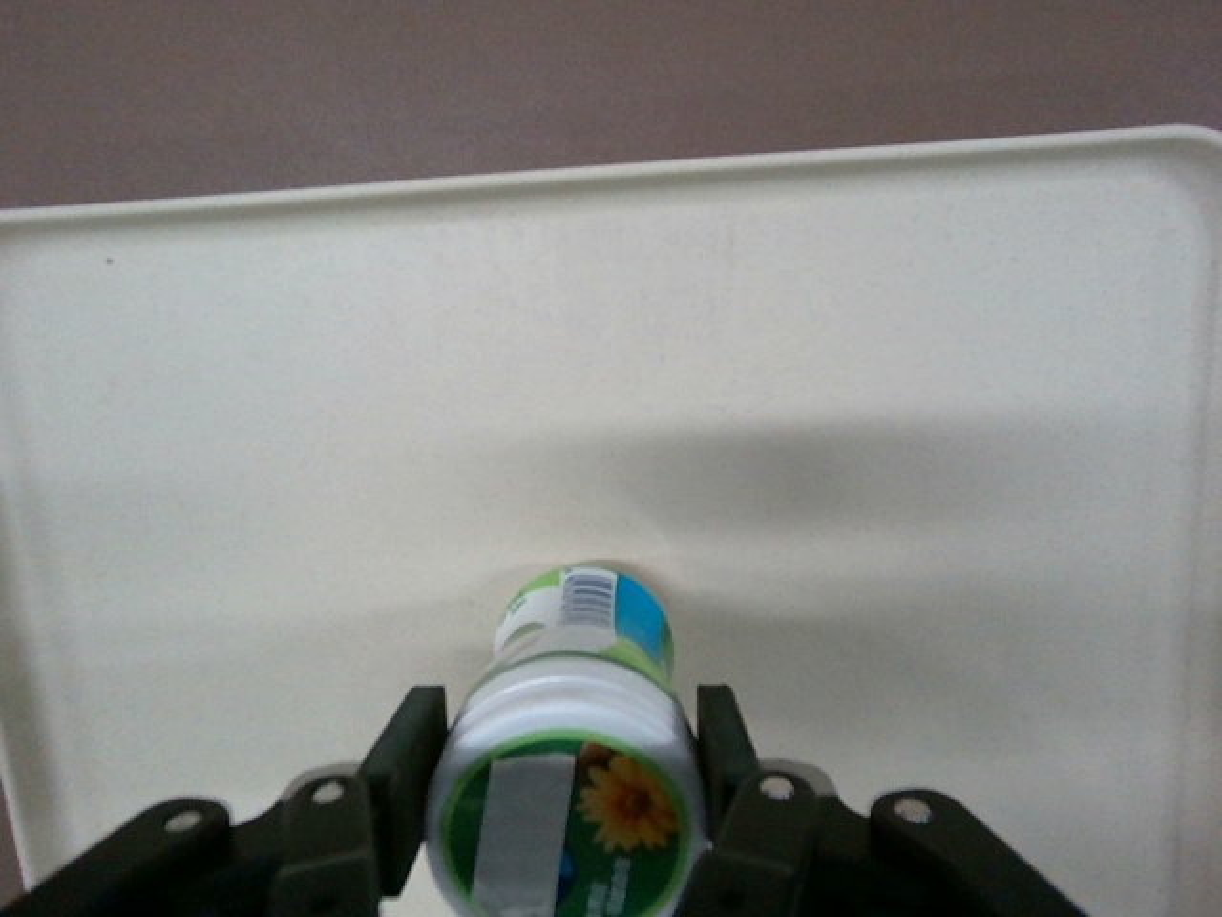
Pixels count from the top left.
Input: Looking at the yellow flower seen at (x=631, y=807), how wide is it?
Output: 1.4 centimetres
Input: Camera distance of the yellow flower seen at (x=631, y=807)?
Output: 13.2 centimetres
